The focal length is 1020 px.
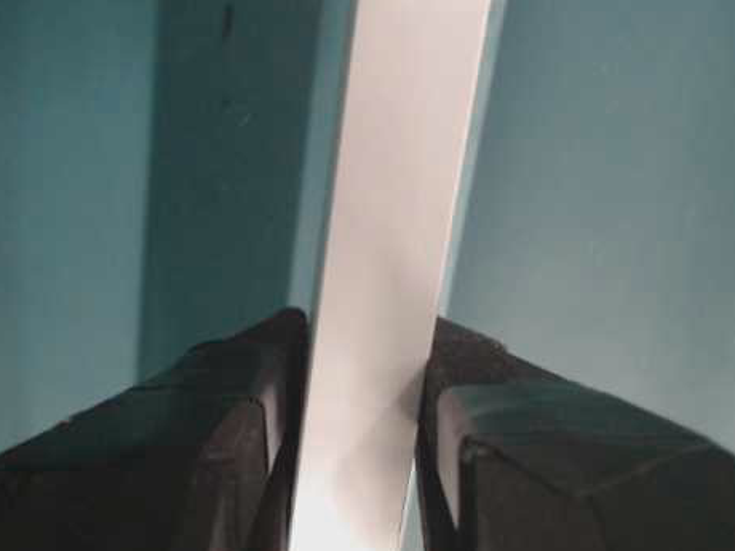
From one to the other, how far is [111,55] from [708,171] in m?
0.124

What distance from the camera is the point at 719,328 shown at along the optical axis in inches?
8.84

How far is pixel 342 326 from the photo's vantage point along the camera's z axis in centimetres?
12.6

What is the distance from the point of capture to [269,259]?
0.709ft

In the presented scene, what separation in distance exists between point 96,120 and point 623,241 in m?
0.112

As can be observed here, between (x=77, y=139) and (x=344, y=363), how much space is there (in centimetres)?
10.4

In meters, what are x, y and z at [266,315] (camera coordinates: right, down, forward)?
(-0.022, 0.009, 0.220)

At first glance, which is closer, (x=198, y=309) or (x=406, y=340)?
(x=406, y=340)

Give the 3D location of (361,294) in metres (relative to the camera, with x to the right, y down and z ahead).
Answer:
(-0.001, 0.002, 0.125)

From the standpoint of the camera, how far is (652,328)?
8.82 inches

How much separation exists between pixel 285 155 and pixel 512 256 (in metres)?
0.053

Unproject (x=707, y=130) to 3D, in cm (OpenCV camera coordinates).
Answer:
(6.9, -3.0, 20.8)

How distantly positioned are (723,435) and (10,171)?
0.550 ft

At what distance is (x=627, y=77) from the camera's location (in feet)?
0.671

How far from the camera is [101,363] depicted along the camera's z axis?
22.3 cm

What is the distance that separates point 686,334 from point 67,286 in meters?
0.135

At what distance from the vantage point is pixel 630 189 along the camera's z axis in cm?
21.3

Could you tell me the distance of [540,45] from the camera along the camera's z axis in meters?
0.202

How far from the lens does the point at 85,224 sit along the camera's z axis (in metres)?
0.212
